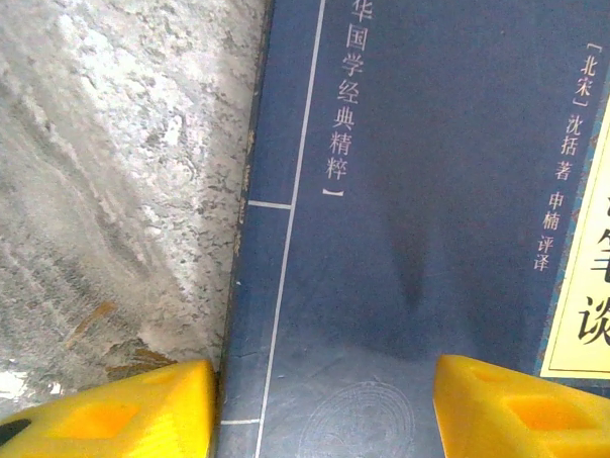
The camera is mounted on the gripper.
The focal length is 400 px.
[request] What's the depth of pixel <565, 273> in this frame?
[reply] about 0.104 m
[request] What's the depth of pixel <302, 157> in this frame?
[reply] about 0.080 m
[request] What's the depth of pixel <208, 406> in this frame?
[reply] about 0.091 m
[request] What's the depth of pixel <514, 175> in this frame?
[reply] about 0.095 m
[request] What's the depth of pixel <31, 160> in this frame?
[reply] about 0.073 m
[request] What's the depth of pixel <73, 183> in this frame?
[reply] about 0.076 m
